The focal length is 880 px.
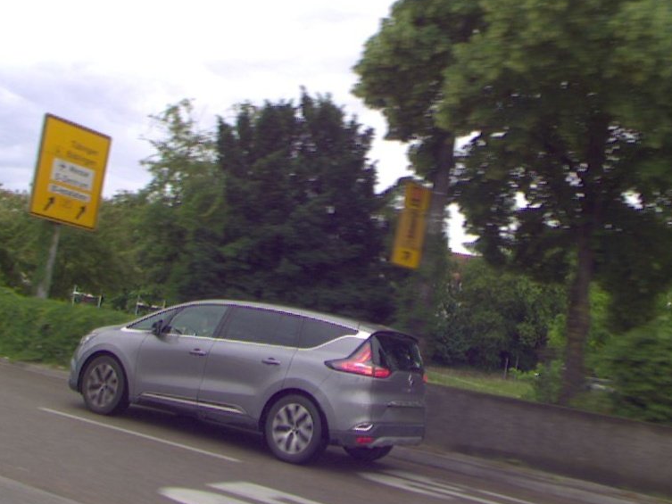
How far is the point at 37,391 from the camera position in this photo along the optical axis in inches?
487

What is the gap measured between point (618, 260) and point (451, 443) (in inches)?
318

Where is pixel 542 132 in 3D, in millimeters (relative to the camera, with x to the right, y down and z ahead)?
(3464, -1925, 14944)

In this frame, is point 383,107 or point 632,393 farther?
point 383,107

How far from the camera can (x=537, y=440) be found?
11.4m

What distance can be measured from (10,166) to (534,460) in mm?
11873

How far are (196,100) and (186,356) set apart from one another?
8.71 meters

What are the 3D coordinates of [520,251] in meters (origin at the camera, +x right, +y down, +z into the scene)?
(3.71, 0.00, 17.74)

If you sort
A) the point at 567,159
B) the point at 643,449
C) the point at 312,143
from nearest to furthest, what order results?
the point at 643,449 < the point at 567,159 < the point at 312,143

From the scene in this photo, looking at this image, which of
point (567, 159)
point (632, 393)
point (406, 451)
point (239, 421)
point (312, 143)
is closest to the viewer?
point (406, 451)

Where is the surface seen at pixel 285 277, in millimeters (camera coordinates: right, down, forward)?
(-877, 439, 15254)

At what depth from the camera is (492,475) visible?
1082 cm

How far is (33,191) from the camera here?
17.2 metres

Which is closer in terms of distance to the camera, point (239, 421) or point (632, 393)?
point (239, 421)

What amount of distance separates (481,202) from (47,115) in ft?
28.8

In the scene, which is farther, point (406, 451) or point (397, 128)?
point (397, 128)

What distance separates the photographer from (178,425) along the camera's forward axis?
1107 centimetres

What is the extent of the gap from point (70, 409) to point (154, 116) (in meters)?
8.46

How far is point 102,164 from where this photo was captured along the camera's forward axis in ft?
61.8

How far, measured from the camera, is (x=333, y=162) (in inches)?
633

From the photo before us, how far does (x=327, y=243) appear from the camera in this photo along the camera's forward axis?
50.6 ft

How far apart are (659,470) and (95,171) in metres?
12.8

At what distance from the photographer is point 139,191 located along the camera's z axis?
1955 centimetres
